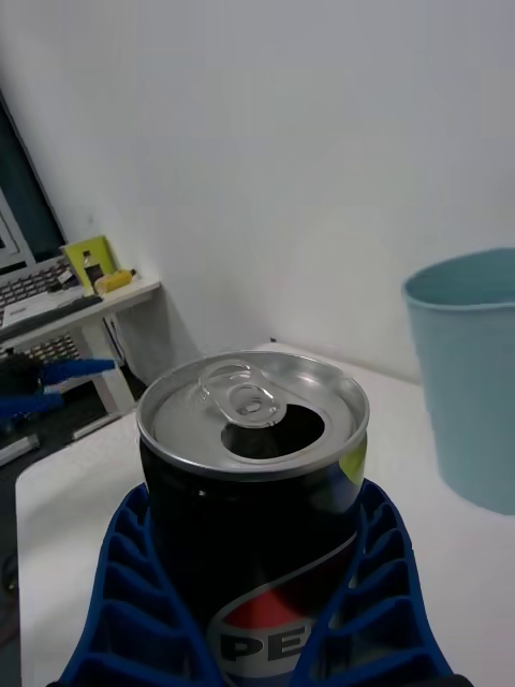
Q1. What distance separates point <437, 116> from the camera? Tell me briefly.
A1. Depth: 463mm.

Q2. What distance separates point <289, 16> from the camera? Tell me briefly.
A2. Depth: 573mm.

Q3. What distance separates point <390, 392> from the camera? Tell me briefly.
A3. Depth: 665mm.

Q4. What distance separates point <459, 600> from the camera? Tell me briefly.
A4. Depth: 347mm.

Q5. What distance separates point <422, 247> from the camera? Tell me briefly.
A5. Depth: 558mm.

